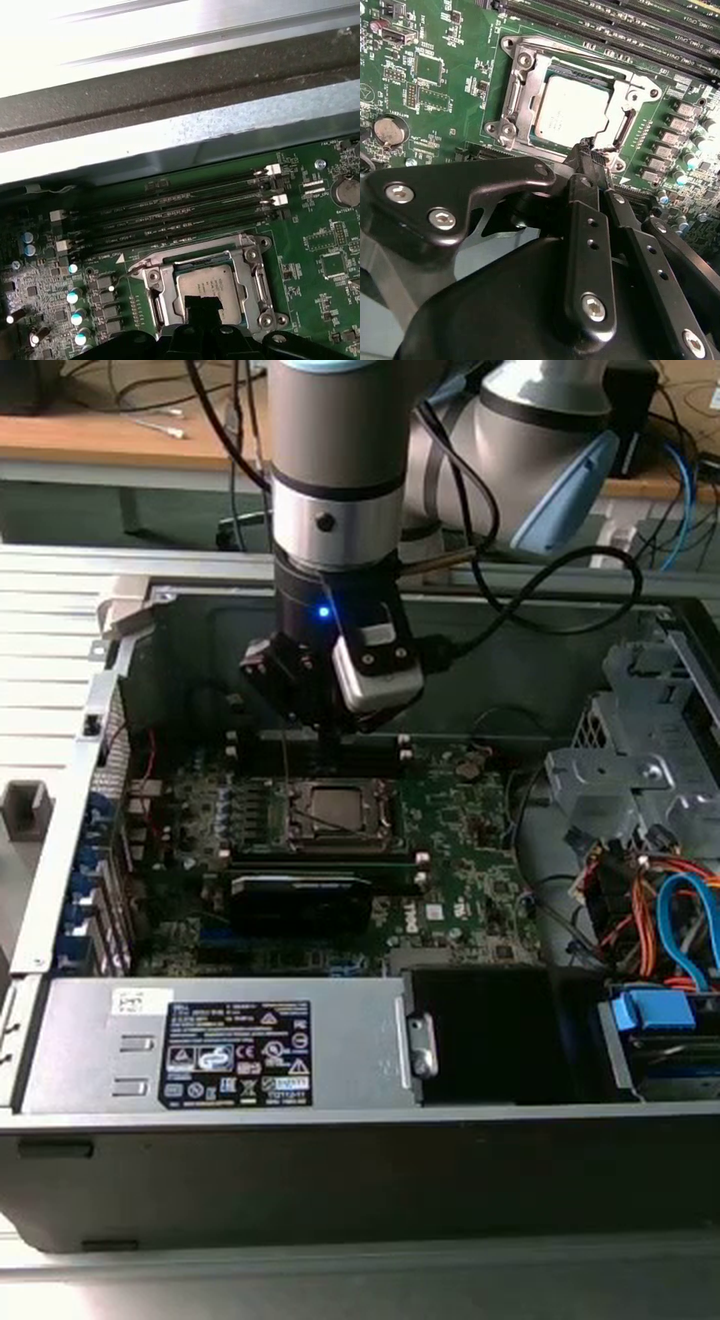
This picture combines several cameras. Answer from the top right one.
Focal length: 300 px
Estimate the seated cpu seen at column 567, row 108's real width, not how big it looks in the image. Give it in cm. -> 4.4
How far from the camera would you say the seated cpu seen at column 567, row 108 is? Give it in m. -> 0.186
